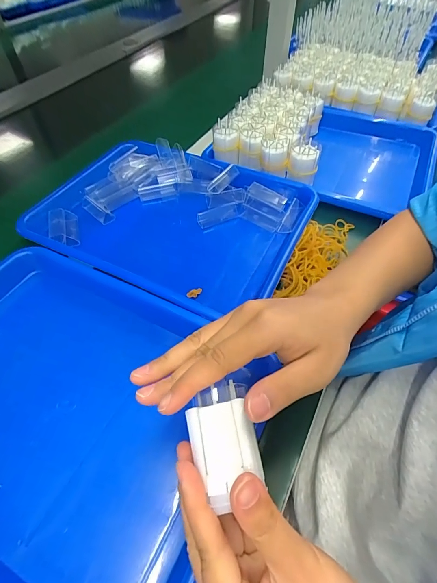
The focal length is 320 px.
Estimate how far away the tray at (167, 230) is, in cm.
44.1
